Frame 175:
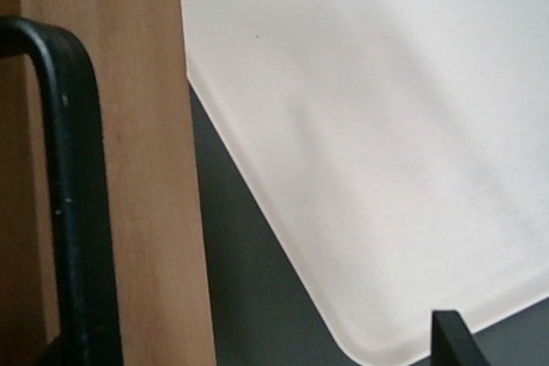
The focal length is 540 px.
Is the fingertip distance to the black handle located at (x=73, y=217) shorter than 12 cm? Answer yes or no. yes
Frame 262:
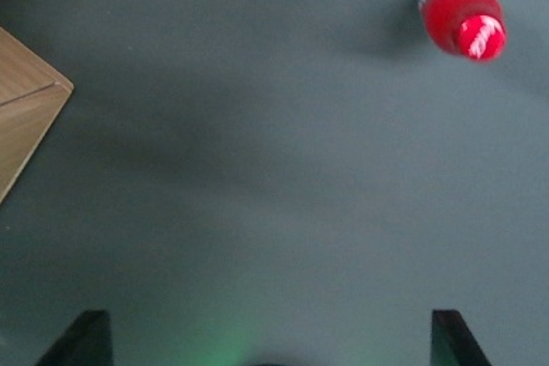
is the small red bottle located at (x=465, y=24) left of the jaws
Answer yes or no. no
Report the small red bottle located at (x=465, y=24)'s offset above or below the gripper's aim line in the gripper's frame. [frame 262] up: 9.5 cm
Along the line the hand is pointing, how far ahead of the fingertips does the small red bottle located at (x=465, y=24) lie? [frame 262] 17.1 cm
